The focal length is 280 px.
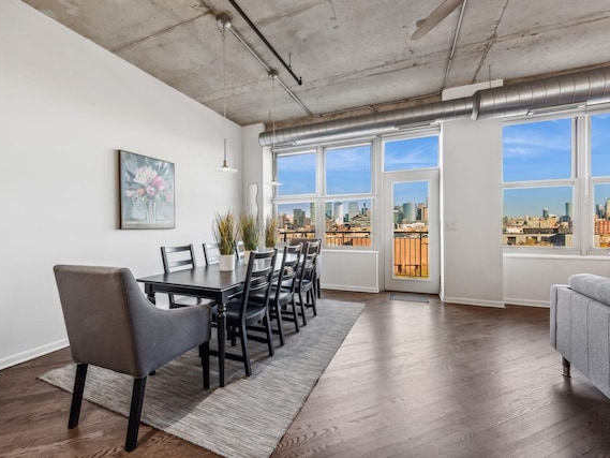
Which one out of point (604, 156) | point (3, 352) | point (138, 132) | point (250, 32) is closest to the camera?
point (3, 352)

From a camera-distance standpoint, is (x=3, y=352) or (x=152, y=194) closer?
(x=3, y=352)

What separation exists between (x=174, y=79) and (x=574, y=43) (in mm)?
4762

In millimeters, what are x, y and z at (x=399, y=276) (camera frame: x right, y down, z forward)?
(1644, 829, 5041)

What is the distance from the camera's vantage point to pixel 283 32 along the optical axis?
9.48 ft

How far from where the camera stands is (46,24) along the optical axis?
2518mm

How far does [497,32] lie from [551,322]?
9.40 feet

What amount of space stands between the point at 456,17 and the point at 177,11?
262 centimetres

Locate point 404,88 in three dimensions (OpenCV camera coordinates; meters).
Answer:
(1.46, -2.07, 4.24)

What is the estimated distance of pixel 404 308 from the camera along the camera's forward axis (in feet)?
13.1

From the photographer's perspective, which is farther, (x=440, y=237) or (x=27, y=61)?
(x=440, y=237)

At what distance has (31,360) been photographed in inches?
93.2

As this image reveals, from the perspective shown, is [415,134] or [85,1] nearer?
[85,1]

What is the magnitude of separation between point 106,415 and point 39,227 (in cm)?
184

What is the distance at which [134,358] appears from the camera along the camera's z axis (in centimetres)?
142

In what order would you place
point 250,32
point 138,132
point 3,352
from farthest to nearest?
point 138,132, point 250,32, point 3,352

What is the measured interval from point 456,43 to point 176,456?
169 inches

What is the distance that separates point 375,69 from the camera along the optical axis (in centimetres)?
369

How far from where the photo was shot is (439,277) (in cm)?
481

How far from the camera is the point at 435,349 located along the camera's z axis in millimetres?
2699

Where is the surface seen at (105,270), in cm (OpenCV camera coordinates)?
(-100, 21, 137)

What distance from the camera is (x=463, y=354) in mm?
2592

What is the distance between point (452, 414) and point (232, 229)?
220 cm
